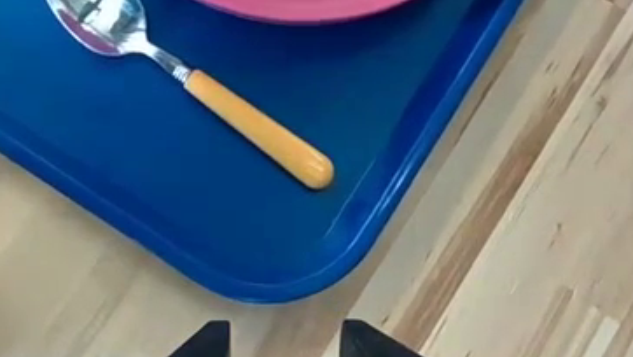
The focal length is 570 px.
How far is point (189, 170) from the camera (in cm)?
32.1
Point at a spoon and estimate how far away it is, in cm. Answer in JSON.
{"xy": [93, 0], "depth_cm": 31.5}
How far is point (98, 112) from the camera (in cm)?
32.4
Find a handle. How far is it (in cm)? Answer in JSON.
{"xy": [299, 158], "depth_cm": 31.4}
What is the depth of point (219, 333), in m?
0.098
